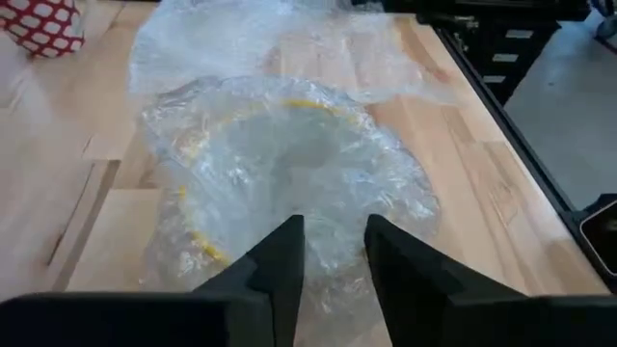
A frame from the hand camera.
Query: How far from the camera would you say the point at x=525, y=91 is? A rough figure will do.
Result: The camera is 57 inches from the point at x=525, y=91.
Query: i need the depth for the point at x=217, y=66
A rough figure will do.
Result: It's 13 inches away.
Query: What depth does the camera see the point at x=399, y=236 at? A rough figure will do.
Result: The camera is 3 inches from the point at x=399, y=236.
